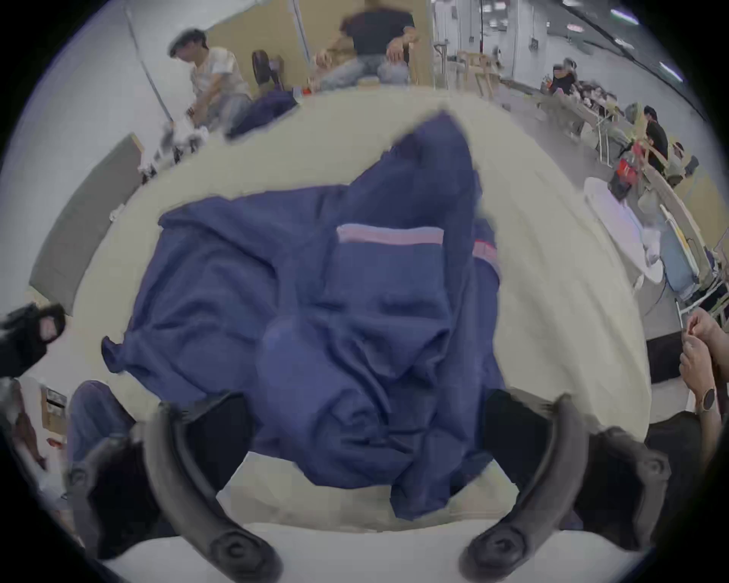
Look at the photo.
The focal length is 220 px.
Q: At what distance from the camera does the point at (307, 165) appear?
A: I'd estimate 0.317m.
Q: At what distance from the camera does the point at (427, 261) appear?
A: I'd estimate 0.152m.
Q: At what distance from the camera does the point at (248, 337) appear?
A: I'd estimate 0.185m.
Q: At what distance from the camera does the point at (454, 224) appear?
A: I'd estimate 0.159m.
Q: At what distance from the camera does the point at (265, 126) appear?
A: I'd estimate 0.497m.
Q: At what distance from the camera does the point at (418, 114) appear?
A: I'd estimate 0.399m.
